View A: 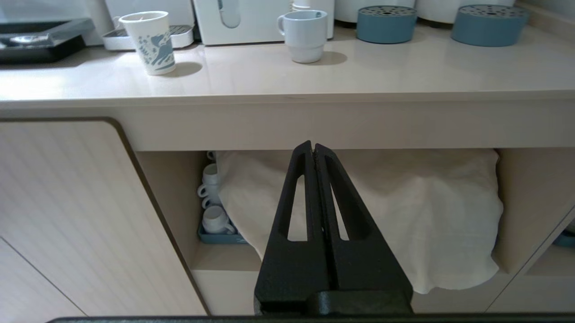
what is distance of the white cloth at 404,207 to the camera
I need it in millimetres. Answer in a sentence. The camera is separated from the white cloth at 404,207 by 705 mm.
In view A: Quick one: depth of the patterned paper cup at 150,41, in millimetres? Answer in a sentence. The photo places the patterned paper cup at 150,41 at a depth of 479 mm.
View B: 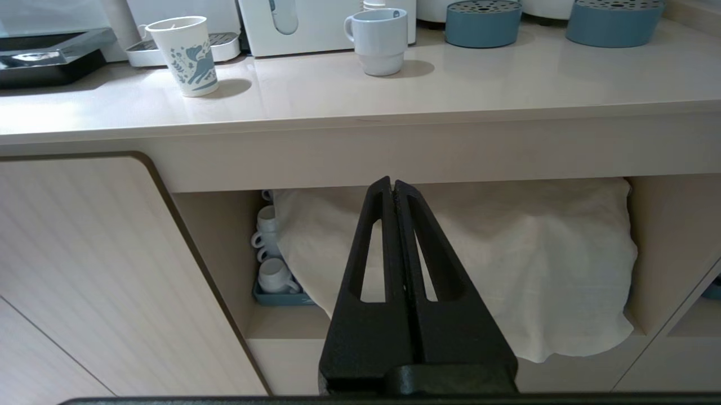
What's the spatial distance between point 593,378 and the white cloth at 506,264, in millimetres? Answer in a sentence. Taking depth into account, point 593,378 and the white cloth at 506,264 are 402 mm apart.
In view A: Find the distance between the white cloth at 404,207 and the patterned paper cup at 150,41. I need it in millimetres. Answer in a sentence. The direct distance between the white cloth at 404,207 and the patterned paper cup at 150,41 works out to 632 mm.
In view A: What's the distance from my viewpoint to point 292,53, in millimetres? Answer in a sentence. From where the picture was taken, point 292,53 is about 534 mm away.
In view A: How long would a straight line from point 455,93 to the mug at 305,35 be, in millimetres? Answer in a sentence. In the real scene, point 455,93 and the mug at 305,35 are separated by 253 mm, point to point.
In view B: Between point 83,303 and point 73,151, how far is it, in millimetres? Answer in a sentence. Between point 73,151 and point 83,303, the distance is 368 mm.
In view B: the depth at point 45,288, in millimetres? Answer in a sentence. Point 45,288 has a depth from the camera of 667 mm.
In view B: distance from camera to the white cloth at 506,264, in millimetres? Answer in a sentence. Seen from the camera, the white cloth at 506,264 lies at a depth of 707 mm.
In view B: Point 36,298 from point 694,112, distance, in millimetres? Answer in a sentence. The 3D distance between point 36,298 and point 694,112 comes to 1071 mm.
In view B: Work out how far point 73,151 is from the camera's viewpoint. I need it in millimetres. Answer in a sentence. Relative to the camera, point 73,151 sits at a depth of 481 mm.
